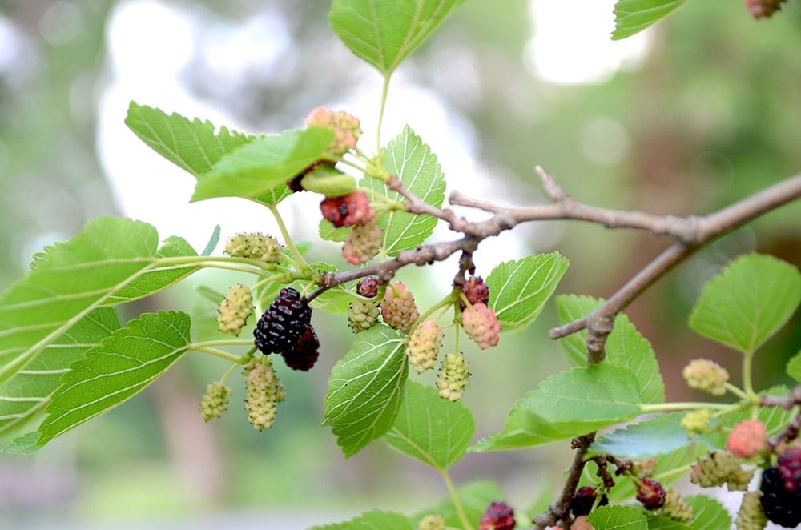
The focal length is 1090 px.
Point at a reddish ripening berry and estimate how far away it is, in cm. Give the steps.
Position in the image: (348, 209)
Endpoints: (319, 210), (372, 209)
Span in the image = √((372 − 319)² + (210 − 209)²) = 53 px
Physical span ≈ 1.5 cm
Distance = focal length × physical span / span in the image = 1090 × 1.5 / 53 = 30.8 cm
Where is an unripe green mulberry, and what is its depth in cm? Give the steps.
Position in the image: (262, 392)
Endpoints: (260, 355), (263, 429)
Span in the image = √((263 − 260)² + (429 − 355)²) = 74 px
Physical span ≈ 2.4 cm
Distance = focal length × physical span / span in the image = 1090 × 2.4 / 74 = 35.4 cm
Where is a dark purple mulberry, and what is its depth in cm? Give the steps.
Position in the image: (282, 323)
Endpoints: (263, 352), (299, 293)
Span in the image = √((299 − 263)² + (352 − 293)²) = 69 px
Physical span ≈ 2.1 cm
Distance = focal length × physical span / span in the image = 1090 × 2.1 / 69 = 33.2 cm
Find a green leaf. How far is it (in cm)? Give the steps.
Position in the image: (569, 407)
Endpoints: (471, 449), (636, 380)
Span in the image = √((636 − 471)² + (449 − 380)²) = 179 px
Physical span ≈ 5.0 cm
Distance = focal length × physical span / span in the image = 1090 × 5.0 / 179 = 30.4 cm
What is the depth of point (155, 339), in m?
0.339
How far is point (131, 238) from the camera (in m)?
0.304
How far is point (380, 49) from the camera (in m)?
0.327
